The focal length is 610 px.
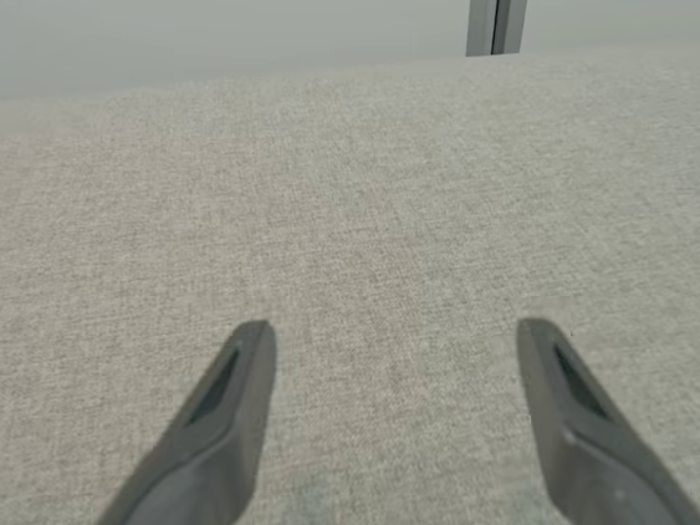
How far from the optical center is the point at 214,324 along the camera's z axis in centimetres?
17.2

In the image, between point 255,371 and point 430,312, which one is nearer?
point 255,371

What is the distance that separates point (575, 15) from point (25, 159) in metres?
0.573

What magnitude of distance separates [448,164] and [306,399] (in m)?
0.121

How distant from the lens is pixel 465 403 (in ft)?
0.477

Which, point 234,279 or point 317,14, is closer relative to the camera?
point 234,279

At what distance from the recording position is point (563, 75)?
0.310 metres

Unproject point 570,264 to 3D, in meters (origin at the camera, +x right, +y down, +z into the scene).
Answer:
(0.068, 0.000, 0.182)

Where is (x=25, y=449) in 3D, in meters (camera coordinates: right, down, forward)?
(-0.074, 0.043, 0.144)

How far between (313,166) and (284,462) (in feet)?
0.427

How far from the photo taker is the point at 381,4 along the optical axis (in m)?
0.589

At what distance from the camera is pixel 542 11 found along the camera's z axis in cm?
63.2

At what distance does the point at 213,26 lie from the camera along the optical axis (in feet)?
1.894

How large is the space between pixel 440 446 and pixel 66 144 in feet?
0.697

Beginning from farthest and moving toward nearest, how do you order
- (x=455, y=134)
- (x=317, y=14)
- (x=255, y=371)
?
(x=317, y=14), (x=455, y=134), (x=255, y=371)

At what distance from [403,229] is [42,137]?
0.174m

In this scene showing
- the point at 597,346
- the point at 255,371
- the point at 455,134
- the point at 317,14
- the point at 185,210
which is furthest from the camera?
the point at 317,14

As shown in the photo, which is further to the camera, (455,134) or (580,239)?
(455,134)

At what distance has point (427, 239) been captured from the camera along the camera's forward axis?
196 millimetres

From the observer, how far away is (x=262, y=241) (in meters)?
0.200

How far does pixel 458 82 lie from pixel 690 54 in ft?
0.494

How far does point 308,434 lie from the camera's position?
142 millimetres

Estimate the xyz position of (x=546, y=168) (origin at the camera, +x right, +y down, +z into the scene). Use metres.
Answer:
(0.074, -0.036, 0.227)
